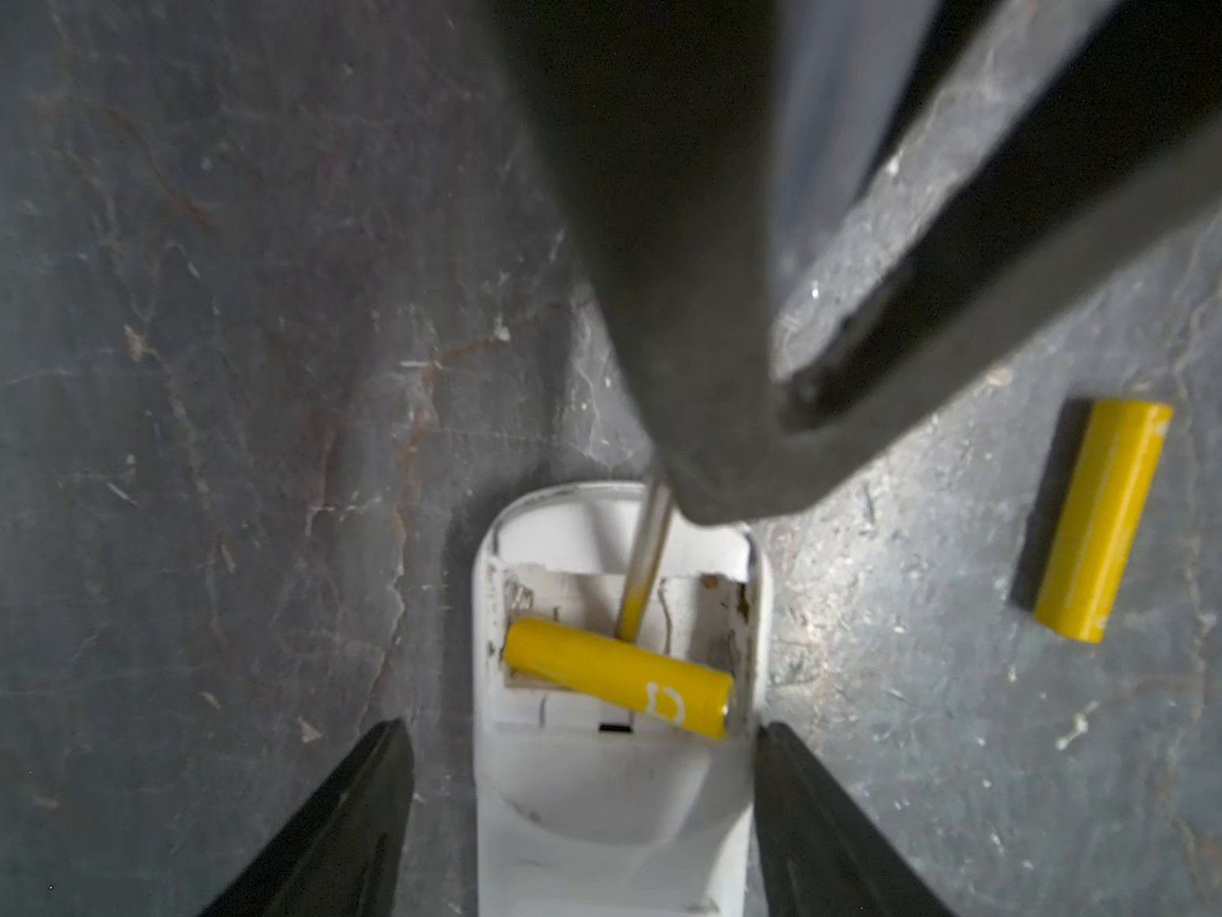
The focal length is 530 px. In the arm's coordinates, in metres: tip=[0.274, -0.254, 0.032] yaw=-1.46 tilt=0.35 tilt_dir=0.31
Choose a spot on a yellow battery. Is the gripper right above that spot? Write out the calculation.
Yellow battery: pixel (1125, 430)
Where the gripper would land: (574, 739)
Error right in the image ≈ 0.101 m
Error up in the image ≈ 0.053 m
Image right, in the arm's axes = (cos(yaw), sin(yaw)) = (cos(-1.46), sin(-1.46)) = (0.111, -0.994)
Image up, in the arm's axes = (-sin(yaw), cos(yaw)) = (0.994, 0.111)
Move = error right · image right + error up · image up = 0.101 · (0.111, -0.994) + 0.053 · (0.994, 0.111) = (0.064, -0.095) m
Target = tip + move = (0.274, -0.254) + (0.064, -0.095) = (0.338, -0.349) m
Length of the move = √(0.064² + (-0.095)²) = 0.115 m
Lined up (within 0.02 m)? 0.115 ≥ 0.02, so no
